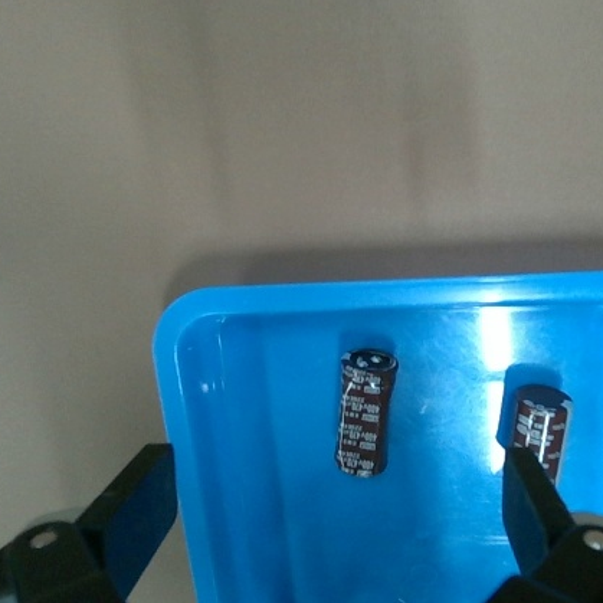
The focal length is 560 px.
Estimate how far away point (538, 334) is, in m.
0.29
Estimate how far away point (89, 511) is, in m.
0.12
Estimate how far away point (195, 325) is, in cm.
27.8
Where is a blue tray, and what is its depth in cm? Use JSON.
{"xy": [285, 528], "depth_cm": 33.6}
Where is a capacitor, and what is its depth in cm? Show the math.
Location: (367, 370)
Edges: (362, 477), (370, 350)
Apparent span = sqrt((370 - 362)^2 + (477 - 350)^2) = 127 px
Physical span ≈ 6.6 cm
Depth = focal length * physical span / apparent span = 560 * 6.6 / 127 = 29.1 cm
